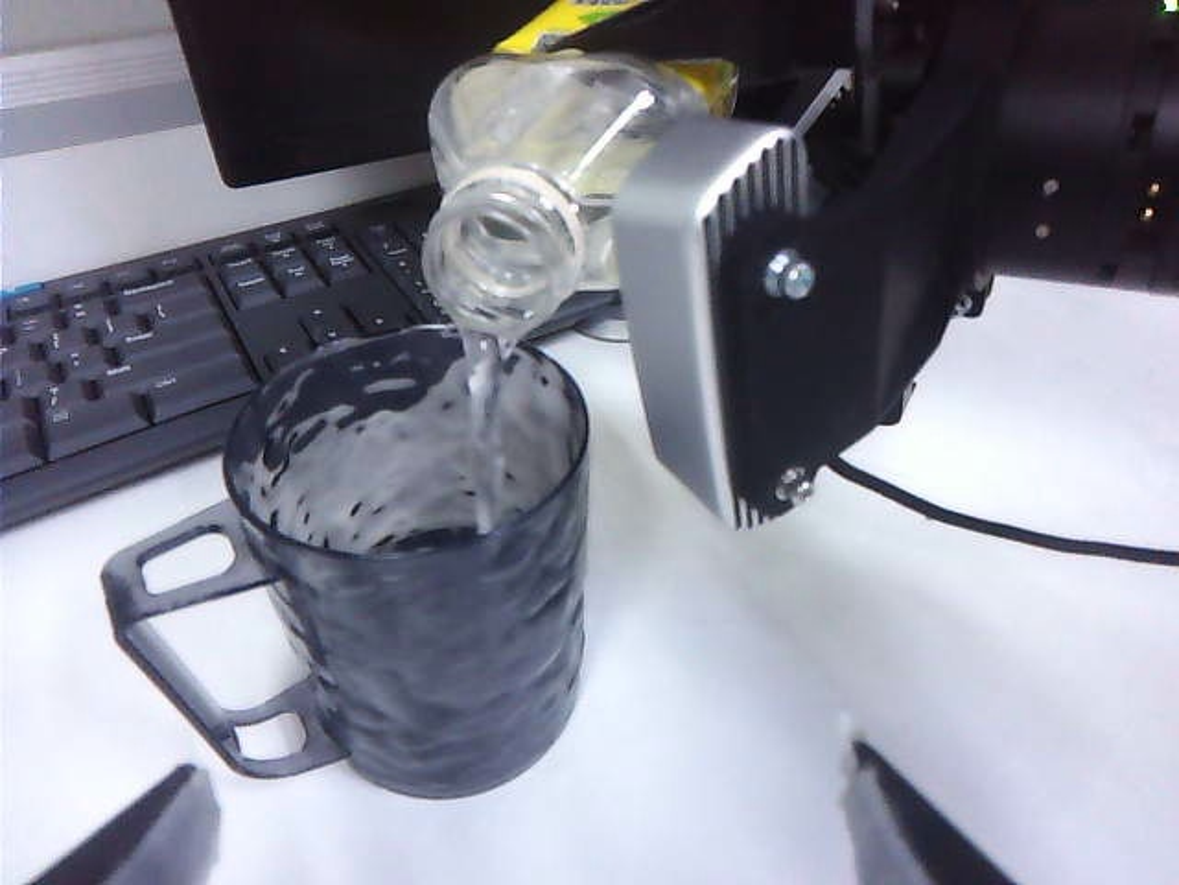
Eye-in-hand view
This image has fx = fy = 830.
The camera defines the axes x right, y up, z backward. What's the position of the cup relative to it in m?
(-0.035, -0.039, -0.173)
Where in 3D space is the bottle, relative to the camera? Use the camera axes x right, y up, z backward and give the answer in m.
(-0.013, 0.060, -0.165)
